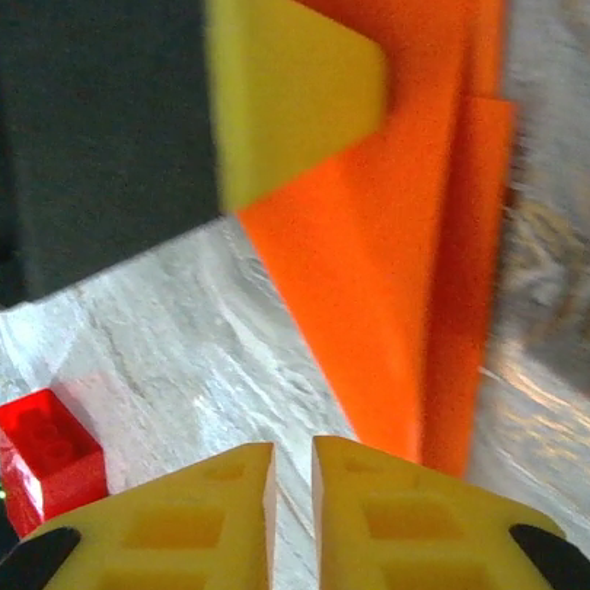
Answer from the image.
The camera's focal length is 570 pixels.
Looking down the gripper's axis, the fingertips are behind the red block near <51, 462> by 13 centimeters.
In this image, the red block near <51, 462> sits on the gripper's left.
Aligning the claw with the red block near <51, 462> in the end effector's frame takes 11 centimeters to the left and 13 centimeters down.
